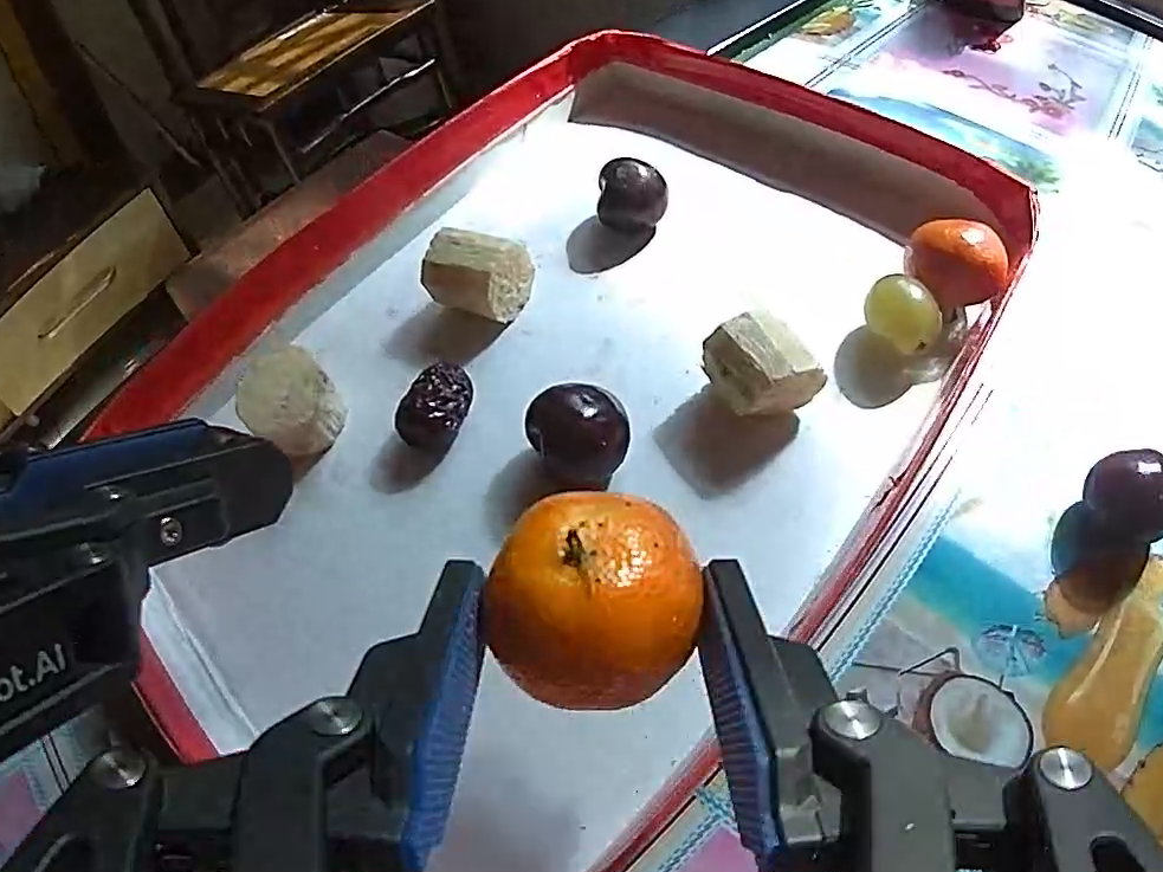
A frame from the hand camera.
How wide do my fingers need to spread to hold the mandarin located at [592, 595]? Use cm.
3.4 centimeters
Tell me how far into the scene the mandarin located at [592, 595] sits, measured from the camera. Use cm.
10.2 centimeters
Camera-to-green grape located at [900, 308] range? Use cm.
20.1 centimeters
